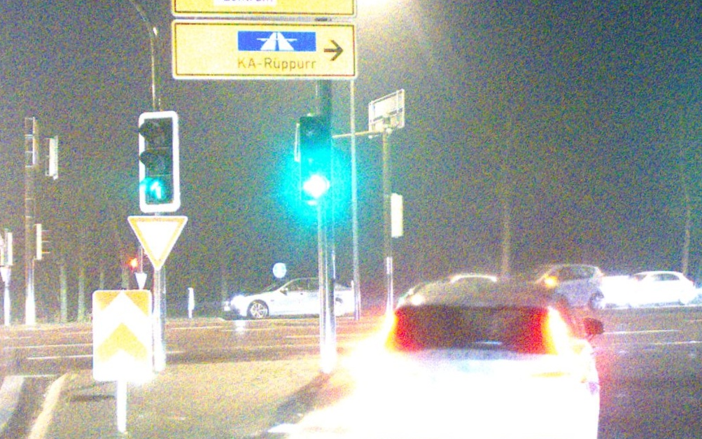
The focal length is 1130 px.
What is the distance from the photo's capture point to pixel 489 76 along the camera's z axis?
174ft

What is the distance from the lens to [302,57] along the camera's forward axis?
15.6 m

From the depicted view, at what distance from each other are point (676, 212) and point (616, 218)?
8965 mm

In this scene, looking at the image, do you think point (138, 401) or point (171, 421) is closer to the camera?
point (171, 421)

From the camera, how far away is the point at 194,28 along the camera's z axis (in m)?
15.5

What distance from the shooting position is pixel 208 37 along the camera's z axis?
50.9ft

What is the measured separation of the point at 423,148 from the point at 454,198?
1232 cm

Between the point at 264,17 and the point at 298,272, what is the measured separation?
3632 centimetres

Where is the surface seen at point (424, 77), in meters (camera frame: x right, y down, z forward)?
(1.02, -1.87, 15.73)

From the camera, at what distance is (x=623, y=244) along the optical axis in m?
66.0

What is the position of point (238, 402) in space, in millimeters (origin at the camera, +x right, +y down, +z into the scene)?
(-1256, 1936, 12581)

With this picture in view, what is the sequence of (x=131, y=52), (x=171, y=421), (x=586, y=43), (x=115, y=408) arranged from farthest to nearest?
(x=586, y=43) → (x=131, y=52) → (x=115, y=408) → (x=171, y=421)

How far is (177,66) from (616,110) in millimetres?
54508

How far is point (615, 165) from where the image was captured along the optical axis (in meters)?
65.1

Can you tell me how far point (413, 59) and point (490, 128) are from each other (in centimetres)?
3720

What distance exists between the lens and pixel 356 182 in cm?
3159

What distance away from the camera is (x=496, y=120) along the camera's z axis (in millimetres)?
52548

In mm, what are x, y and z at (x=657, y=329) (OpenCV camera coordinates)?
(7310, 2493, 26537)

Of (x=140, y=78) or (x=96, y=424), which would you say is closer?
(x=96, y=424)

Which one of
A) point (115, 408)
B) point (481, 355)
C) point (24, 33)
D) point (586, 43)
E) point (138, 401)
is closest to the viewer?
point (481, 355)

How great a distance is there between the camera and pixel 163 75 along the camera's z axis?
15575 millimetres

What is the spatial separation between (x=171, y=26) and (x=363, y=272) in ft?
55.7
